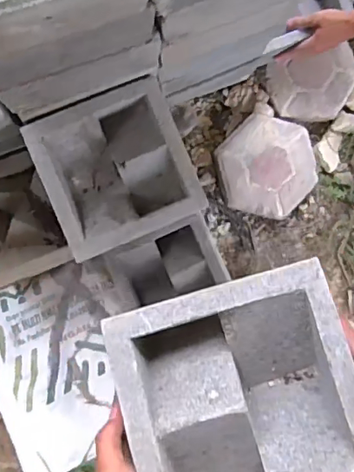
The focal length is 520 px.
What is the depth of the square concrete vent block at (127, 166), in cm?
75.6
